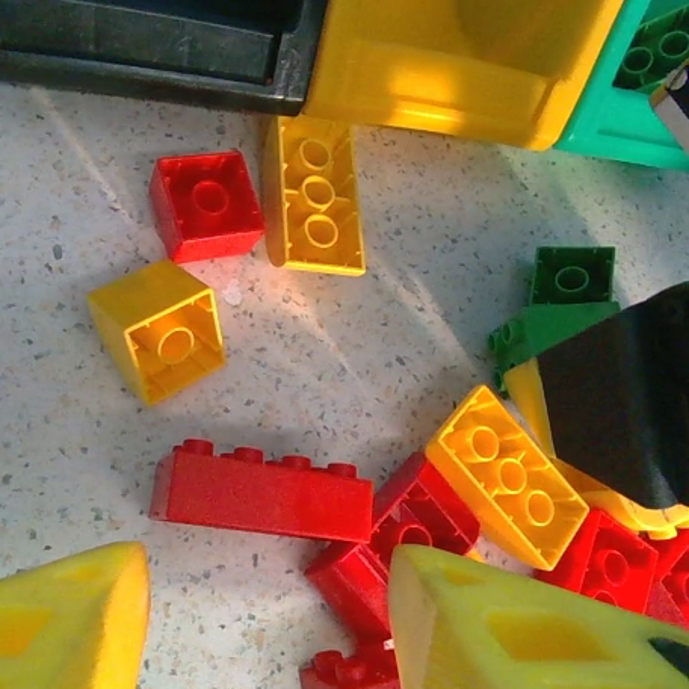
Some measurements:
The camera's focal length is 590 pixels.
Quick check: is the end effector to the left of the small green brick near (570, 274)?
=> Yes
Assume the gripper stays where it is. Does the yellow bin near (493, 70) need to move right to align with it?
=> No
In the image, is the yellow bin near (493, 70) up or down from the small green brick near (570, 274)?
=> Up
